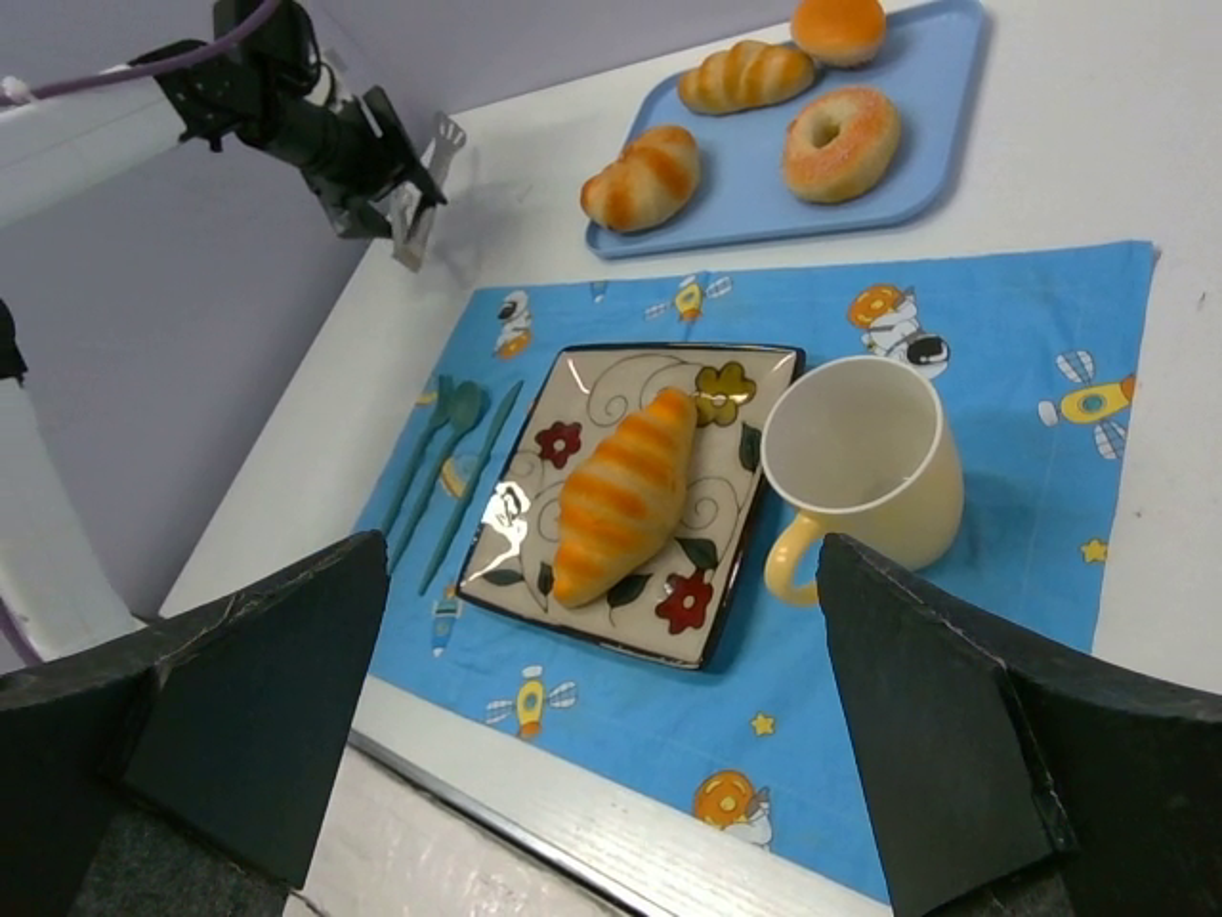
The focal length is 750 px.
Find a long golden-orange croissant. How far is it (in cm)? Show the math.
Location: (757, 75)
Opposite edges: (739, 43), (752, 107)
Apparent size = √((752 − 739)² + (107 − 43)²) = 65 px
True size ≈ 5.7 cm
Distance from the camera = focal length × true size / apparent size = 750 × 5.7 / 65 = 65.8 cm
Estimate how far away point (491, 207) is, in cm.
80.9
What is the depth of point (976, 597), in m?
0.367
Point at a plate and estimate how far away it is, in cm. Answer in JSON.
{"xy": [663, 612], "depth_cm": 44.3}
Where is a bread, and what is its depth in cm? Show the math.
Location: (621, 497)
Opposite edges: (554, 572), (694, 431)
Apparent size = √((694 − 554)² + (572 − 431)²) = 199 px
True size ≈ 12.5 cm
Distance from the camera = focal length × true size / apparent size = 750 × 12.5 / 199 = 47.1 cm
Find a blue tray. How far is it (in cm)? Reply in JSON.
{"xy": [923, 67], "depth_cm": 55.9}
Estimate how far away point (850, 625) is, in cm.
12.4
